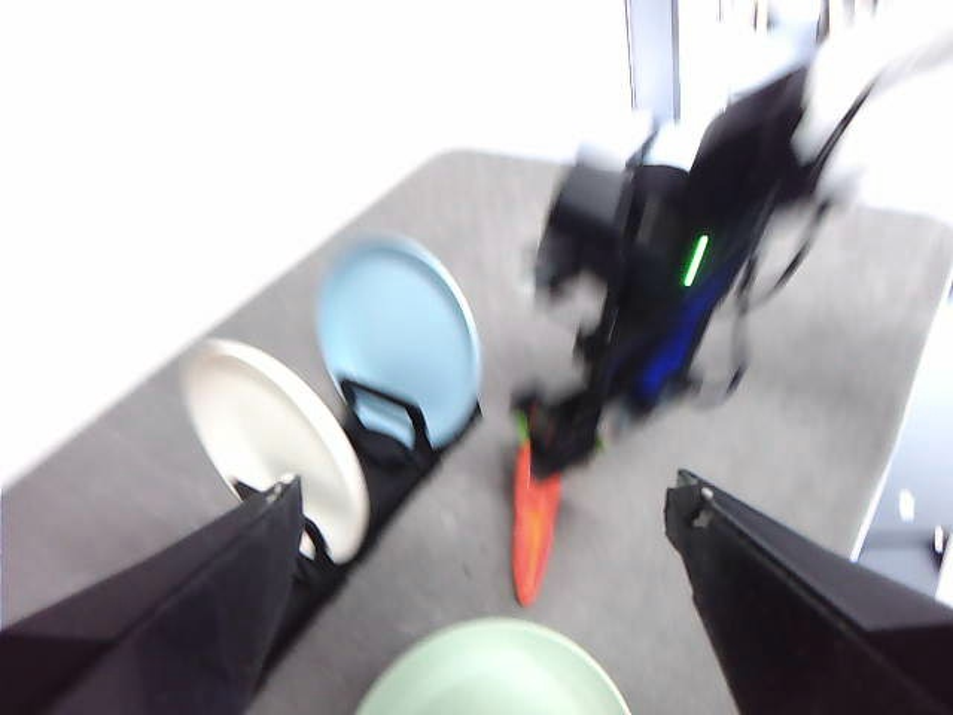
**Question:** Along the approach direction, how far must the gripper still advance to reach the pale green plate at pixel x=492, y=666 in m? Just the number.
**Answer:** 0.265

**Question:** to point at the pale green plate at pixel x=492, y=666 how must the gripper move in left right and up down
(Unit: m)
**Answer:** 0.003 right, then 0.307 down

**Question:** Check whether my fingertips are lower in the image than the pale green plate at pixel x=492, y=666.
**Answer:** no

